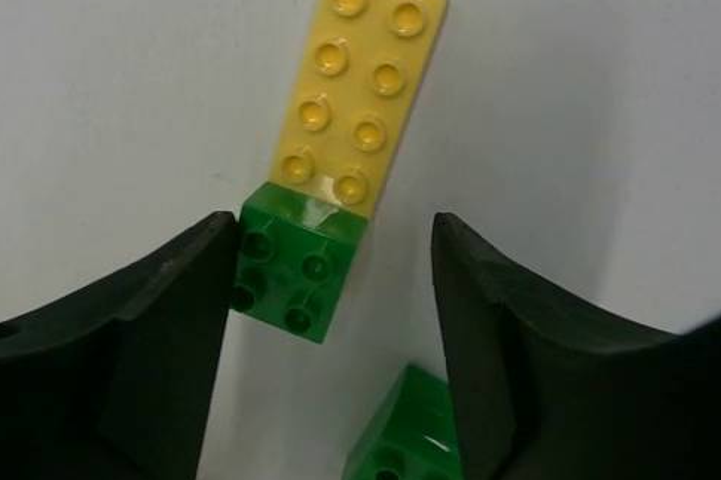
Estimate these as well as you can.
Seen from the camera, the yellow brick at (375,24) lies at a depth of 15.1 centimeters.
Relative to my fingers, the yellow brick at (375,24) is on my right.
